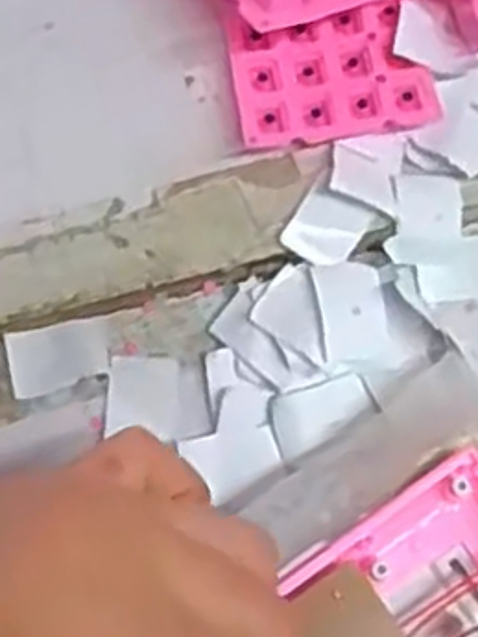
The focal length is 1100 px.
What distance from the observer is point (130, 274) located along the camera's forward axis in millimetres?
321

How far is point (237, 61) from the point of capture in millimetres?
333

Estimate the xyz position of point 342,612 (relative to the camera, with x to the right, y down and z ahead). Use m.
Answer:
(0.025, 0.070, 0.273)

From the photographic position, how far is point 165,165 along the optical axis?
33.3cm

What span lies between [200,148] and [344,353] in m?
0.077

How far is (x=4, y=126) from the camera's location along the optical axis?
334 mm

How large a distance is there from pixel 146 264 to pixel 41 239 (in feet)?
0.107

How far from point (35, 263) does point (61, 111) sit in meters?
0.051

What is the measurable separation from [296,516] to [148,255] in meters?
0.088

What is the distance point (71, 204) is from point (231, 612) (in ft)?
0.501

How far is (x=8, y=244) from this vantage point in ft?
1.065

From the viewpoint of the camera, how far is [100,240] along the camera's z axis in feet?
1.065

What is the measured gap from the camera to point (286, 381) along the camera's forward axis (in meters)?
0.319

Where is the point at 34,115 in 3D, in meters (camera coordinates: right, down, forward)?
(-0.064, -0.063, 0.336)

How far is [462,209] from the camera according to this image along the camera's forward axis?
330mm

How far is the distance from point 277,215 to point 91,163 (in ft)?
0.196

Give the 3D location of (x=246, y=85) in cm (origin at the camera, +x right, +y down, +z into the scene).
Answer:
(0.2, -7.2, 33.2)

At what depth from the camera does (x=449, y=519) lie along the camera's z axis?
0.283 meters
